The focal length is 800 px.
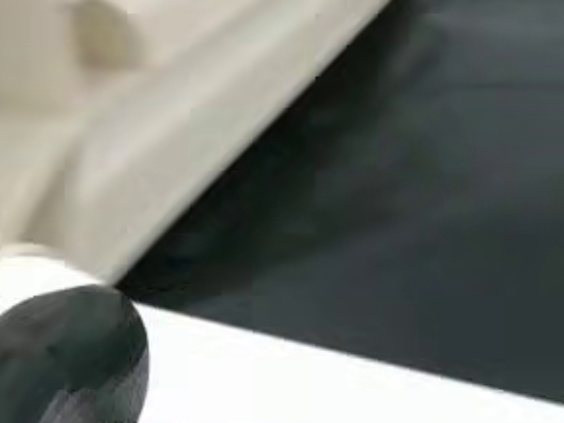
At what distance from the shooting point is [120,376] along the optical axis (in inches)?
3.51

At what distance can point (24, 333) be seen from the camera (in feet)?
0.258

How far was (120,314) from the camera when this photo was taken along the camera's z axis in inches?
3.71

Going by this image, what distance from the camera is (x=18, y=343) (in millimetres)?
77

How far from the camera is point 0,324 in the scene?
0.270 feet
